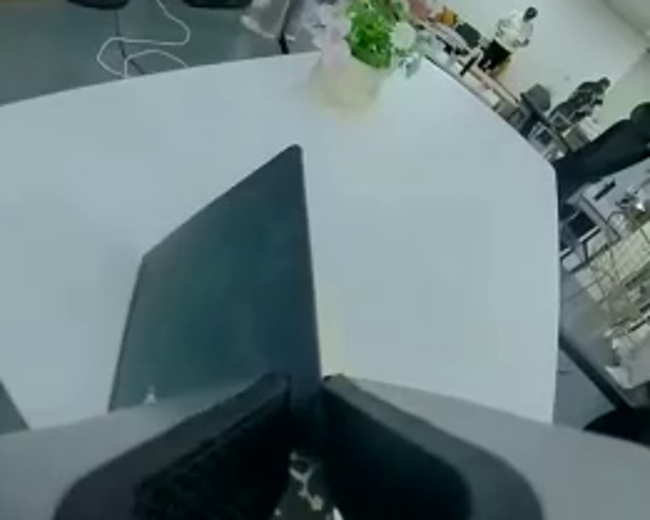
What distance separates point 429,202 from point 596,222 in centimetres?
233.5

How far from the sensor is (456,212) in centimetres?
53.6

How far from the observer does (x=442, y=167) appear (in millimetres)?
601

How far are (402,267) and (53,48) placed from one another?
1812 millimetres

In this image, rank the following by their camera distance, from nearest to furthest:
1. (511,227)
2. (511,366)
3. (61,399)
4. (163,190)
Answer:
1. (61,399)
2. (163,190)
3. (511,366)
4. (511,227)

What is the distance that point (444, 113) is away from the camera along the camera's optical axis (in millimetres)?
787

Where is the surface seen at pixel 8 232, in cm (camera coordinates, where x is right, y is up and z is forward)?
(-21.5, 1.0, 20.7)

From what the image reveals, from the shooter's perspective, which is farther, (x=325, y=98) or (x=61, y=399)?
(x=325, y=98)

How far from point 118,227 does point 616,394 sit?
2.981 ft

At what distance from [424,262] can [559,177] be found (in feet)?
5.373

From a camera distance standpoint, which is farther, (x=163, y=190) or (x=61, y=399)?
(x=163, y=190)

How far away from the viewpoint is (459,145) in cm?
70.6

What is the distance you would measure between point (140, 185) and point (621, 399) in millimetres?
919

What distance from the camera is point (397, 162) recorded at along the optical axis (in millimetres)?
531

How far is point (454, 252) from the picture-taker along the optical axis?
470mm

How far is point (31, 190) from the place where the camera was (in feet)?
0.756

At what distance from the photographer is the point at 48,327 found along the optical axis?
19.8 cm

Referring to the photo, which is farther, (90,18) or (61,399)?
(90,18)

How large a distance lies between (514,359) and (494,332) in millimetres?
38

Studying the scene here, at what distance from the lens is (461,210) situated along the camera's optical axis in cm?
54.7

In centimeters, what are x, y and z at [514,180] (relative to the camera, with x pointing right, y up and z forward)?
(41.3, 16.1, 75.3)

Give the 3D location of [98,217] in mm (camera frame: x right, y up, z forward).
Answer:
(-170, 27, 252)

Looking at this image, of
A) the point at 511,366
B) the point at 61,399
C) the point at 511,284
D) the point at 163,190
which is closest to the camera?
the point at 61,399
